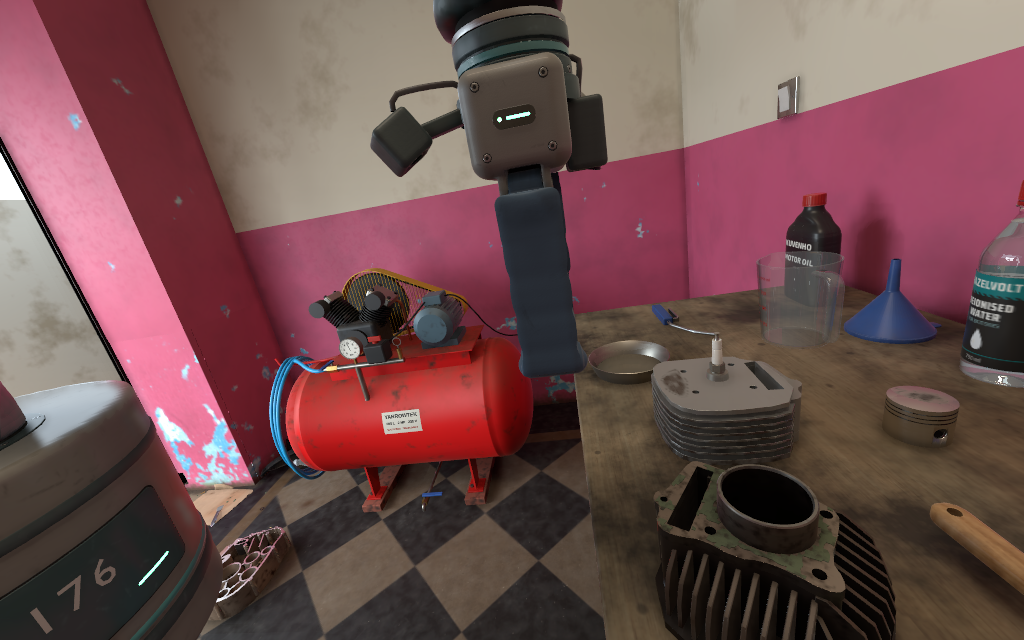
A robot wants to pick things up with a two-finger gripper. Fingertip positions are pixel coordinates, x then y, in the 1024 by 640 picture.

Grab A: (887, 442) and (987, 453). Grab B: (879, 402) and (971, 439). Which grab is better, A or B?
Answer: B

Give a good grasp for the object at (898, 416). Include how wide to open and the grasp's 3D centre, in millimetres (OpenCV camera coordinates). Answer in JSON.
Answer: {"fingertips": [[870, 410], [970, 431]], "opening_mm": 77, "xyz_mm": [450, 112, 433]}

